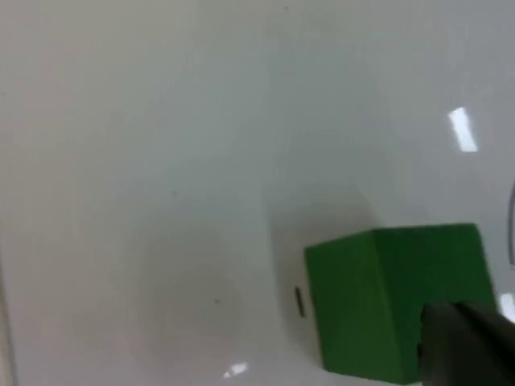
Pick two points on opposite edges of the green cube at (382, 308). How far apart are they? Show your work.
Real span ≈ 6.7 cm
Edge pixels: (316, 320), (492, 289)
Apparent span = √((492 − 316)² + (320 − 289)²) = 179 px
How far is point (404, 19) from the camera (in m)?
0.282
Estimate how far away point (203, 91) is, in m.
0.219
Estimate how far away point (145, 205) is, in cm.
19.5
